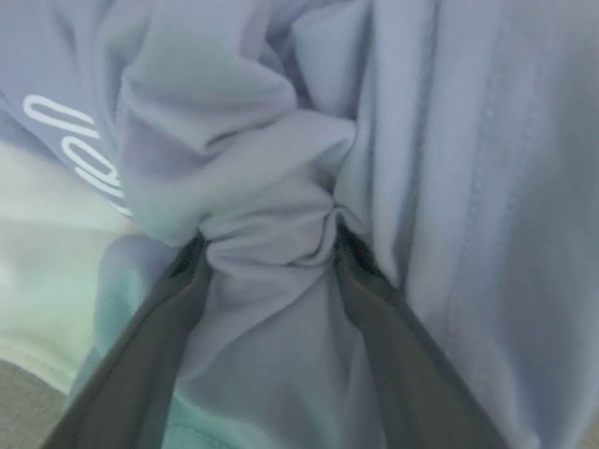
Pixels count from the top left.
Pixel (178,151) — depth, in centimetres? Estimated at 7.8 cm.
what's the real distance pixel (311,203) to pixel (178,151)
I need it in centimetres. About 4.0 cm, straight-line.
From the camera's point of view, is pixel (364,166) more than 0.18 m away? Nope.
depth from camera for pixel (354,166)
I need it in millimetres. Around 85 mm.
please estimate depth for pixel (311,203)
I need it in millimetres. Estimated at 90 mm.
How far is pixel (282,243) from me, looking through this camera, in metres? 0.090 m or so.
